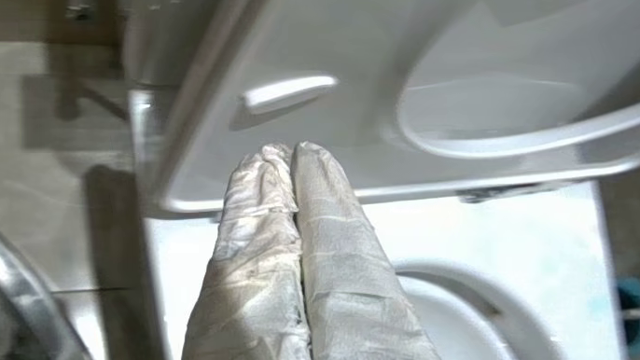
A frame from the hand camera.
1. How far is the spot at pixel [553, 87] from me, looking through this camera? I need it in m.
about 0.421 meters
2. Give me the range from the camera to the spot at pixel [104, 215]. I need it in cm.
about 83.7 centimeters
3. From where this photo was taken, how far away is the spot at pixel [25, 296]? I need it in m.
about 0.516 meters
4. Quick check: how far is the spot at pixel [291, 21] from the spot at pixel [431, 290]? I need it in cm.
about 39.2 centimeters
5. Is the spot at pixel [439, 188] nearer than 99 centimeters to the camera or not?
yes
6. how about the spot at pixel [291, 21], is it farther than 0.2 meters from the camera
yes
